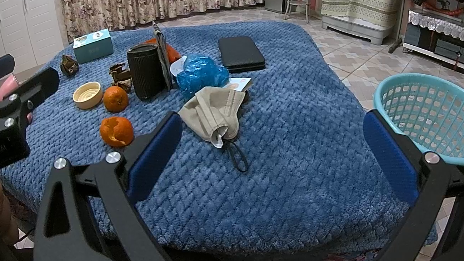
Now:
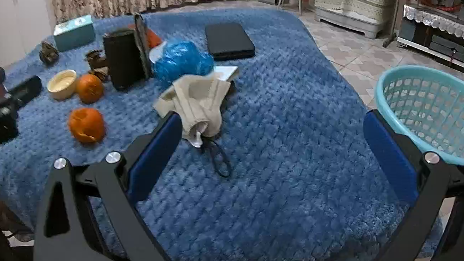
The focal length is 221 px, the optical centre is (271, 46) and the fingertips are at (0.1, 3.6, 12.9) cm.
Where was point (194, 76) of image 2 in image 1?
[213, 87]
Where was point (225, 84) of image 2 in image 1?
[241, 94]
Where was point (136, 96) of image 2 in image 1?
[160, 105]
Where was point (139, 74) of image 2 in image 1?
[161, 85]
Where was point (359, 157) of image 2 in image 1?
[356, 155]
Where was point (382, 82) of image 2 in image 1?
[380, 89]
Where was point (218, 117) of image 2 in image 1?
[236, 122]
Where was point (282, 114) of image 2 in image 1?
[290, 119]
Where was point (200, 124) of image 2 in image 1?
[221, 128]
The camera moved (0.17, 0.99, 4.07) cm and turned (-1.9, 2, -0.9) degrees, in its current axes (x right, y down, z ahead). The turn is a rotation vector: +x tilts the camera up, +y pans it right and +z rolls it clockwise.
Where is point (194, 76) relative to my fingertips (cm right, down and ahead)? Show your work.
In image 1: (213, 87)
Lens distortion: too large to triangulate
Depth ≈ 25.0 cm
Right of the camera ≈ -9.2 cm
Down from the camera ≈ 3.5 cm
Offset = (right, down, depth) - fingertips = (-9.2, 3.5, 25.0) - (0.1, 3.6, 12.9) = (-9.3, -0.1, 12.1) cm
Between the fingers? no
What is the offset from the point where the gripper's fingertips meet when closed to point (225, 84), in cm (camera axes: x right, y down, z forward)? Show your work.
In image 1: (241, 94)
Lens distortion: small
Corrected for the turn = (241, 94) rotated by (1.9, -2, 0.9) degrees = (233, 86)
Shift in x = 233 - 225 = 8 px, too small to triangulate
Depth ≈ 26.2 cm
Right of the camera = (x - centre x) × depth / focal length = (225 - 271) × 26.2 / 221 = -5.5 cm
Down from the camera = (y - centre y) × depth / focal length = (84 - 46) × 26.2 / 221 = 4.5 cm
Offset = (right, down, depth) - fingertips = (-5.5, 4.5, 26.2) - (0.1, 3.6, 12.9) = (-5.6, 0.9, 13.3) cm
Between the fingers? no
